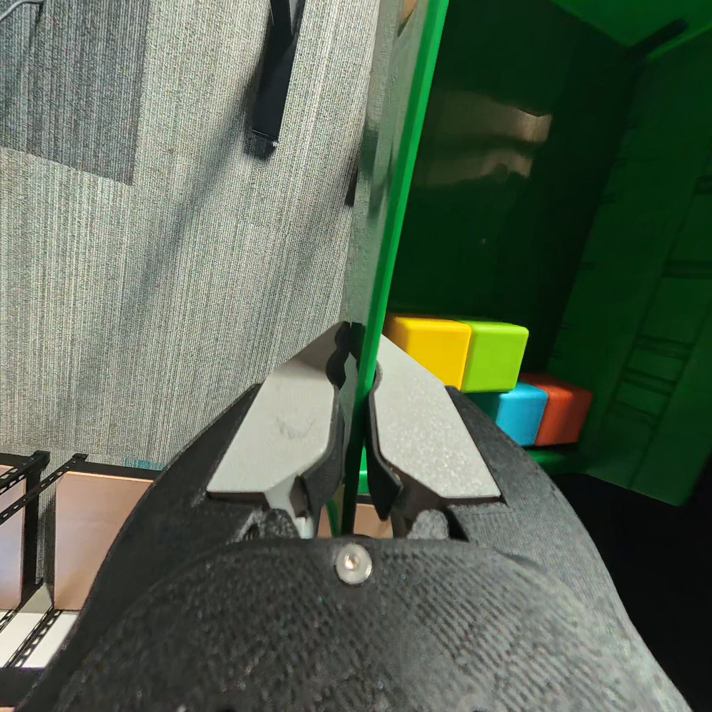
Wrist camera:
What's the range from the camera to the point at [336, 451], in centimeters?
7.8
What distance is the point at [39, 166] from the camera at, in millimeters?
838
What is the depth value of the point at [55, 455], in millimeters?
1062
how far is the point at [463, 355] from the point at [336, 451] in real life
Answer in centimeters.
10.8
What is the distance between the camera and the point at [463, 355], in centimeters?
16.2
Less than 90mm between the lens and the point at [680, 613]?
no
